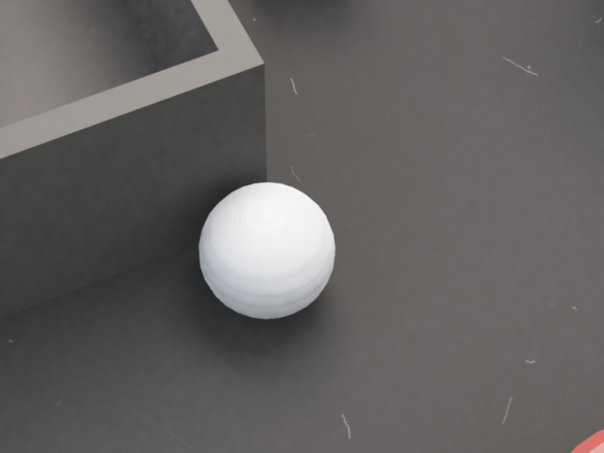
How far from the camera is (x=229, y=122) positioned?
405 millimetres

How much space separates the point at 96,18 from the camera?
492mm

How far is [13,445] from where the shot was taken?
0.410m

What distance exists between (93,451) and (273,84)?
141 mm

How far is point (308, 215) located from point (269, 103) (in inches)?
3.05

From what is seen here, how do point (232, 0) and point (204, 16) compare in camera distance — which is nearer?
point (204, 16)

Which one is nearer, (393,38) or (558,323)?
(558,323)

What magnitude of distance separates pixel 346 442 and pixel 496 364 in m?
0.051

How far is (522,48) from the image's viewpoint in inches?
19.30

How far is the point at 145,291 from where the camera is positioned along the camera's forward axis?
438mm

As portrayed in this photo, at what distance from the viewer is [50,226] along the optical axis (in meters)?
0.406

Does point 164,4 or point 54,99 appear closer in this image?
point 164,4

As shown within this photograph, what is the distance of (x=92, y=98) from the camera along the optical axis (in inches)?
15.07

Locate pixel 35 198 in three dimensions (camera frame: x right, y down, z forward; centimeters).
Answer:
(-7.2, -0.8, 39.2)

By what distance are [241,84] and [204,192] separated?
47 millimetres

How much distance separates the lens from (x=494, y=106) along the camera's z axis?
18.77 inches

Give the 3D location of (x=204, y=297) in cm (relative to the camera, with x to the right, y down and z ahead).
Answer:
(-3.0, 2.1, 43.7)
